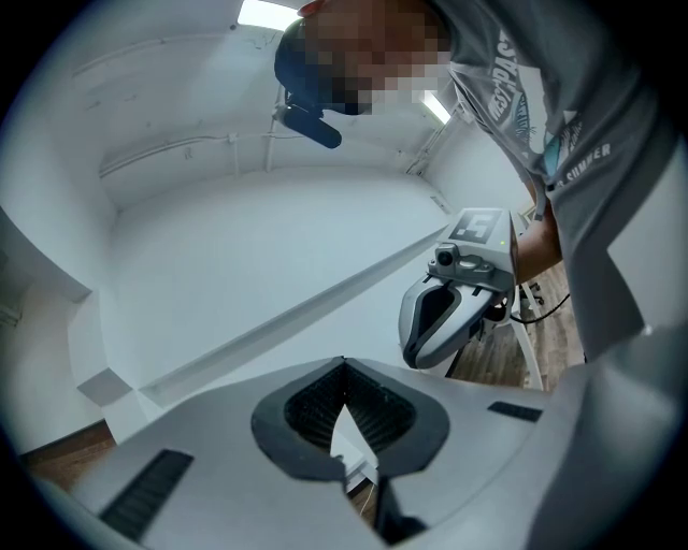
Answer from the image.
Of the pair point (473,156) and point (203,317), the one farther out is point (473,156).
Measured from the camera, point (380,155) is 218 cm away.
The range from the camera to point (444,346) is 11 cm.
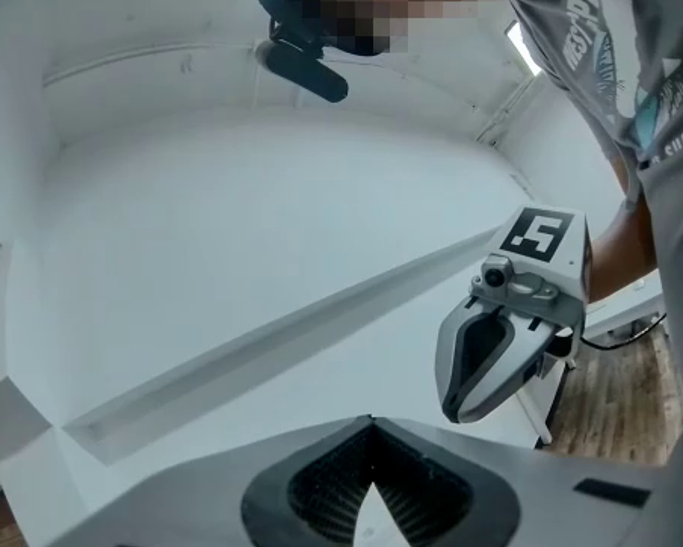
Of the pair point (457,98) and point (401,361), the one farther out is point (457,98).
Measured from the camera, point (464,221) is 141 cm away.
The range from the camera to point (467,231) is 135 cm.
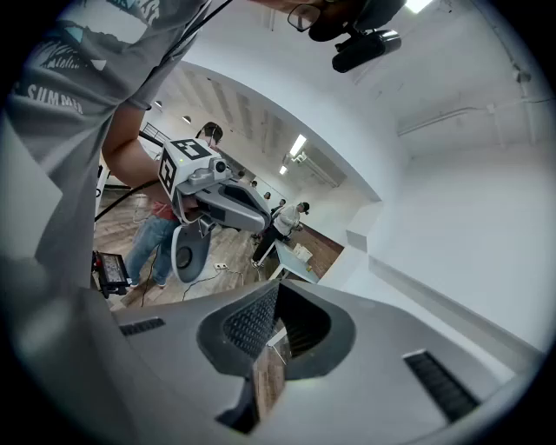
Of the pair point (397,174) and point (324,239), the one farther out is point (324,239).
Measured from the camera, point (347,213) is 215 cm away.
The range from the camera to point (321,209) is 319 cm.
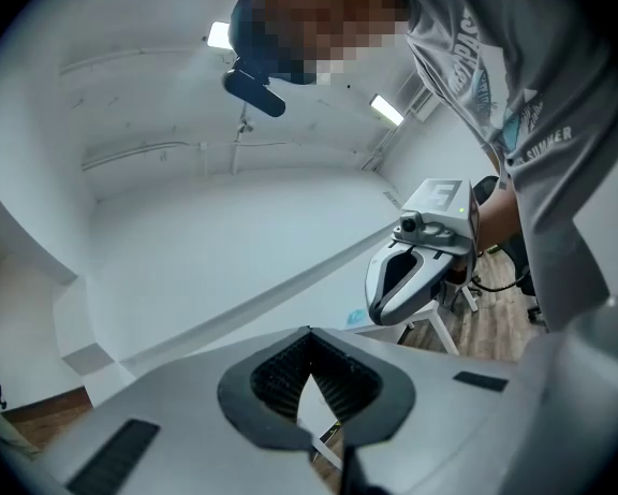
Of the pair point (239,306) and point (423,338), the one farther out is point (423,338).
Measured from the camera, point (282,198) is 187 cm away.
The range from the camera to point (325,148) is 231 cm.
